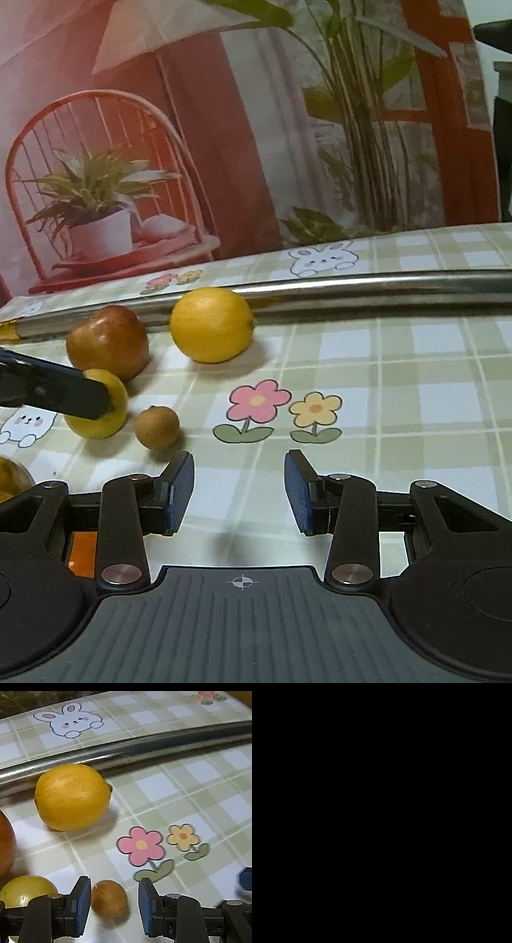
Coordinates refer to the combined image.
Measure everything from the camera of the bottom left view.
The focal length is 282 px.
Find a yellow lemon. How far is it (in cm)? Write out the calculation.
Location: (73, 796)
Opposite edges: (33, 797), (110, 797)
Apparent span = 110 − 33 = 77 px
Actual span ≈ 6.3 cm
Depth = focal length × actual span / apparent span = 282 × 6.3 / 77 = 23.1 cm
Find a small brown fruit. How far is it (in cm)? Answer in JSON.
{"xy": [109, 898], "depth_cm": 18.5}
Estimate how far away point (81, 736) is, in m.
0.337
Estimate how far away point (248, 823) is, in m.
0.266
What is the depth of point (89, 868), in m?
0.224
